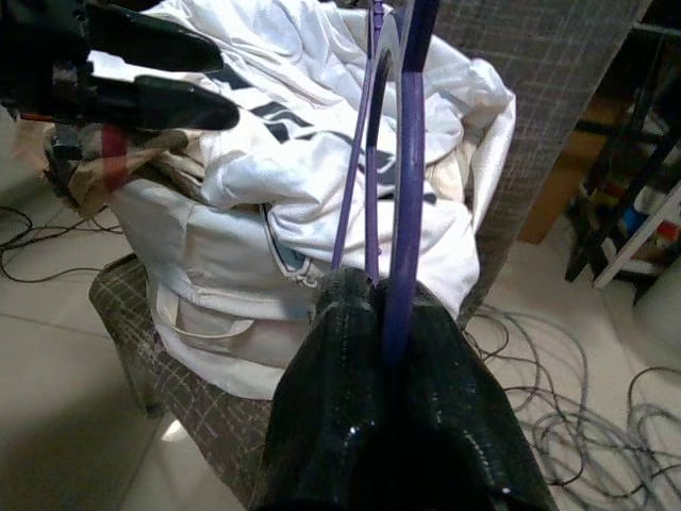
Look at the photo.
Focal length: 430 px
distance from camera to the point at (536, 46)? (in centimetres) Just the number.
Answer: 52.6
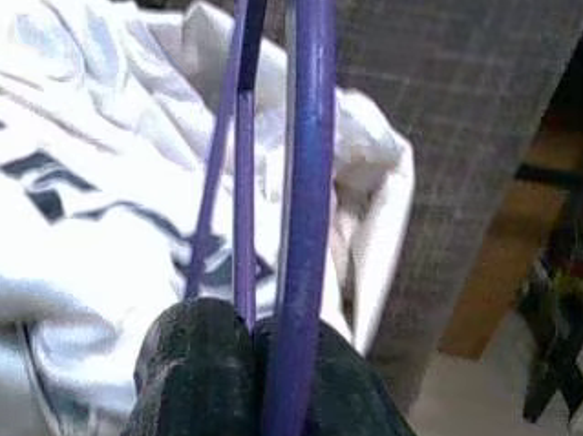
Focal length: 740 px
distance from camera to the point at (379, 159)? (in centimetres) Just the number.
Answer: 44.1
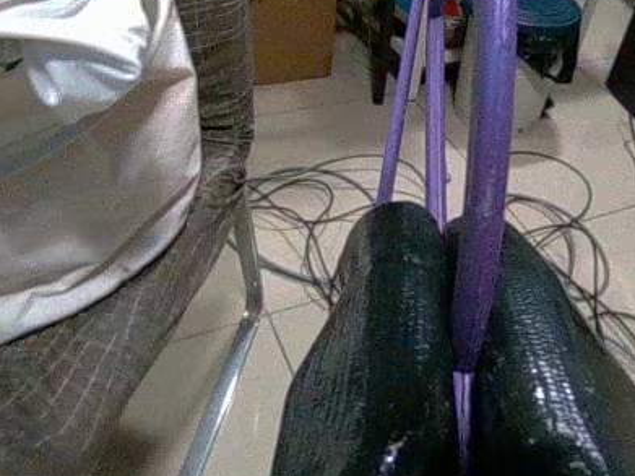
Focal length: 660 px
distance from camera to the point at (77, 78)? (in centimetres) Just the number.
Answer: 38.9
